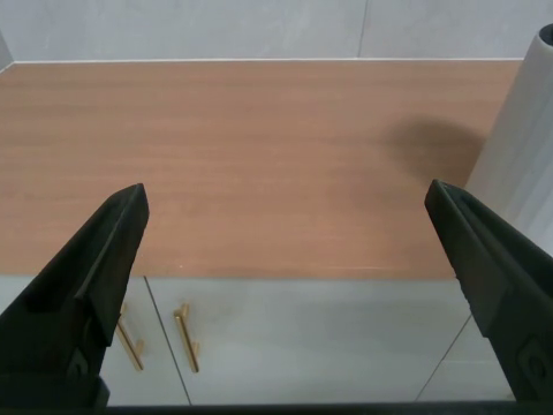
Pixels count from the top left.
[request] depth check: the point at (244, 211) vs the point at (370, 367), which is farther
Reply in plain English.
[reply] My answer is the point at (370, 367).
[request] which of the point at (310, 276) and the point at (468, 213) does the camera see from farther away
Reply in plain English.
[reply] The point at (310, 276) is further away.
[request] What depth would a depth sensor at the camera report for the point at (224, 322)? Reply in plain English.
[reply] Close to 47.6 centimetres.
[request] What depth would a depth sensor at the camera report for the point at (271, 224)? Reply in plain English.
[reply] 45.2 centimetres.
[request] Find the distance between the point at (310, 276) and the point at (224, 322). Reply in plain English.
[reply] That's roughly 14.8 centimetres.
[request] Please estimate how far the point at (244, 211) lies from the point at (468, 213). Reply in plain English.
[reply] Somewhere around 37.4 centimetres.
